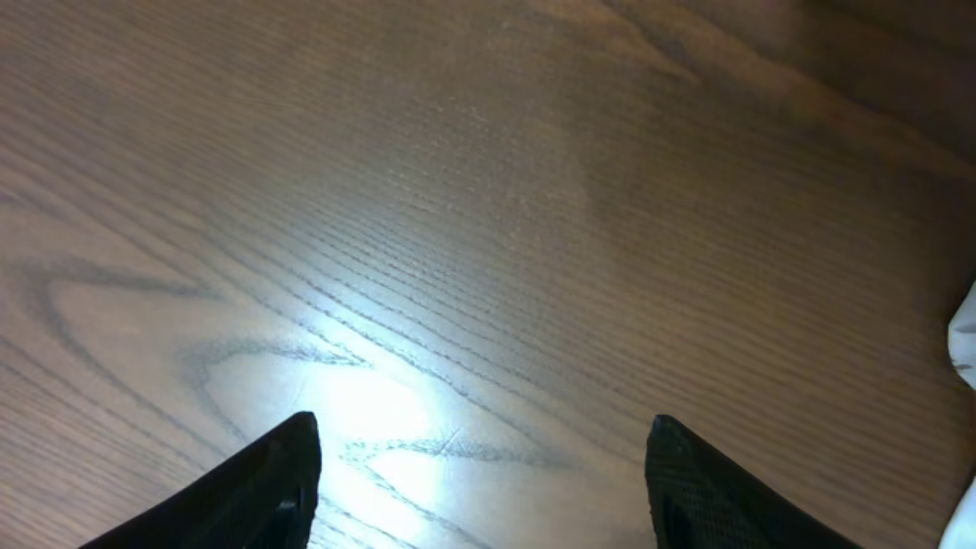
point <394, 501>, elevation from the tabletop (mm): 0
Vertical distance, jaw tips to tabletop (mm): 138
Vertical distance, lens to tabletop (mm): 227
